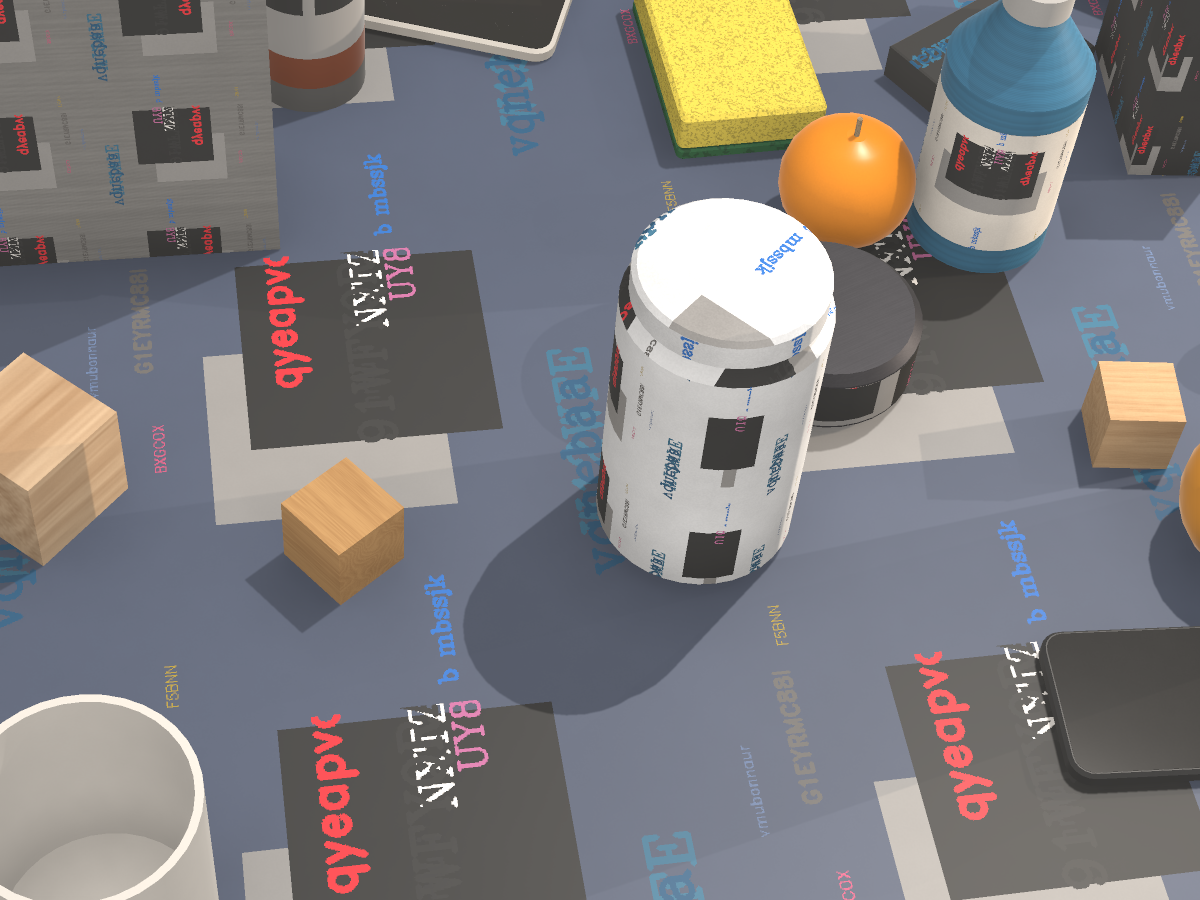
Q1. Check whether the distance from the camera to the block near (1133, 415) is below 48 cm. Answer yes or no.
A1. no

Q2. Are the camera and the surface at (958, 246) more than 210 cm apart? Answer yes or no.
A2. no

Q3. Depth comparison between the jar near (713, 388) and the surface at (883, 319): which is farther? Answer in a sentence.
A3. In terms of distance to the camera, between the jar near (713, 388) and the surface at (883, 319) the larger belongs to the surface at (883, 319).

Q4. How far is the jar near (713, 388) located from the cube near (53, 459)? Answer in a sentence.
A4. A straight line from the jar near (713, 388) to the cube near (53, 459) would be 26.3 cm long.

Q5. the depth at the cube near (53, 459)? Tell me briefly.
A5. The scene depth at the cube near (53, 459) is 90.7 cm.

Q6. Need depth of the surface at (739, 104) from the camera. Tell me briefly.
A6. The depth of the surface at (739, 104) is 109.2 cm.

